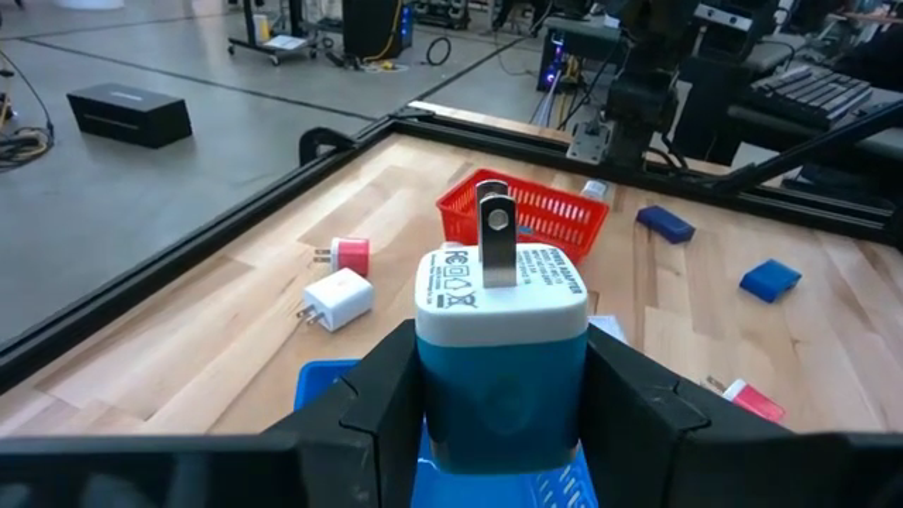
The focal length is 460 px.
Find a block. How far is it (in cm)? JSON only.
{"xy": [769, 280], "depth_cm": 46.4}
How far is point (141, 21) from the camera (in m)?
4.47
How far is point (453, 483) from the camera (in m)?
0.27
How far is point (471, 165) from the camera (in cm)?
66.3
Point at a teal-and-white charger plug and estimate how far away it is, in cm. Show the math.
Pixel: (500, 294)
Edge pixels: (500, 182), (500, 472)
Apparent size = 472 - 182 = 290 px
Real size ~ 5.8 cm
Depth = focal length * real size / apparent size = 460 * 5.8 / 290 = 9.2 cm
